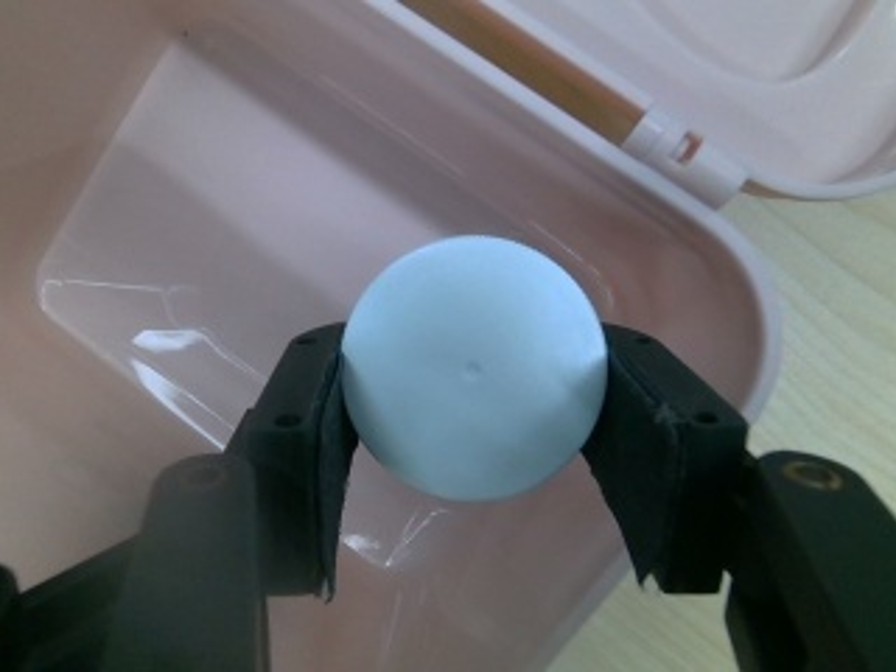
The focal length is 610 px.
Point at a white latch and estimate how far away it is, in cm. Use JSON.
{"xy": [665, 144], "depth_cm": 9.9}
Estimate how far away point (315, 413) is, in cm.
7.7
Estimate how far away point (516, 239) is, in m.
0.228
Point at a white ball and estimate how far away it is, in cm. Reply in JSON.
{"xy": [474, 345], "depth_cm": 9.0}
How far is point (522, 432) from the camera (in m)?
0.089
